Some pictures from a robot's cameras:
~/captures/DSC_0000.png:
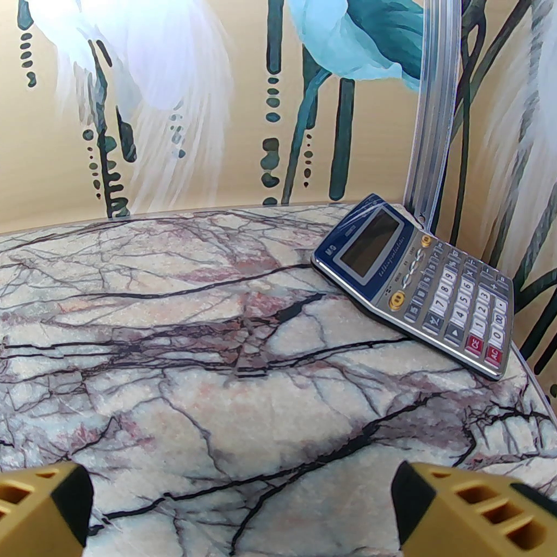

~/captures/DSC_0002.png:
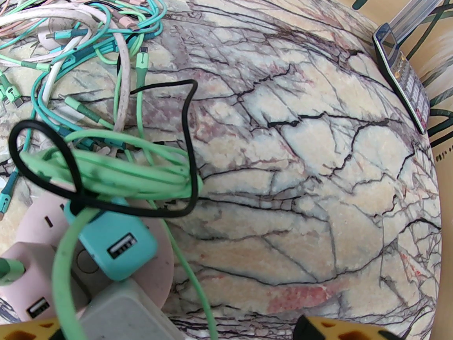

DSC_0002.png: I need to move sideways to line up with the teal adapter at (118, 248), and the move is 3.0 cm to the left.
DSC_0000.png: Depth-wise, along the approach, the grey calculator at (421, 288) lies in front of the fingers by 17.7 cm.
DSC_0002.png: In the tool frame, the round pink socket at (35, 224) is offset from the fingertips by 9.2 cm to the left, 0.3 cm up and 5.0 cm forward.
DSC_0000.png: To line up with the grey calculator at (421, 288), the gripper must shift right.
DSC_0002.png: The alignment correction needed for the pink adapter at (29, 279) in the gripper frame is 6.9 cm to the left and 0.8 cm up.
